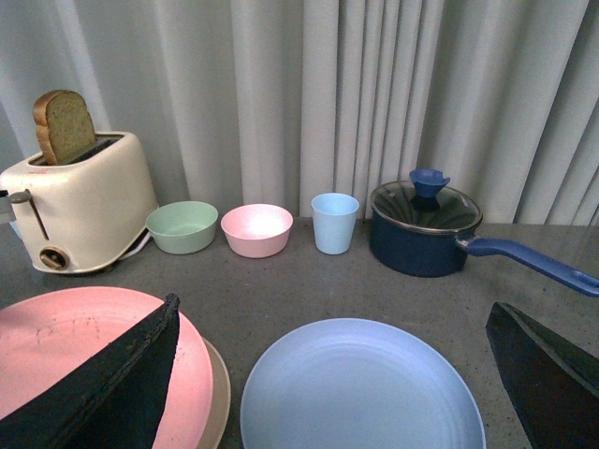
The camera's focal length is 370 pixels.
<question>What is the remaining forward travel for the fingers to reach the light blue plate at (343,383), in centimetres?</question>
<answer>19 centimetres forward.</answer>
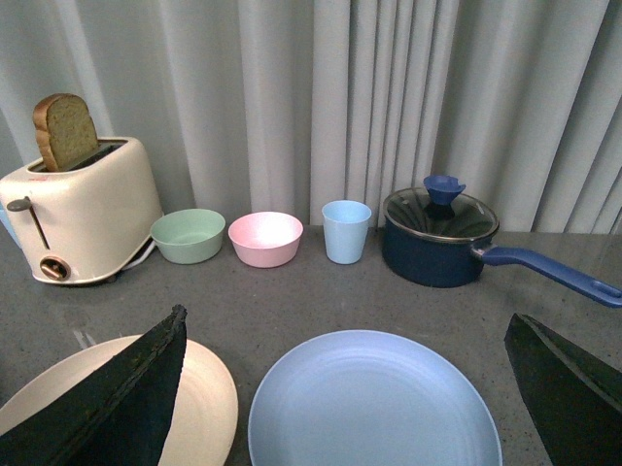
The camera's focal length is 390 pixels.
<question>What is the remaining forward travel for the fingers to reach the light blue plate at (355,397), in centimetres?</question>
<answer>19 centimetres forward.</answer>
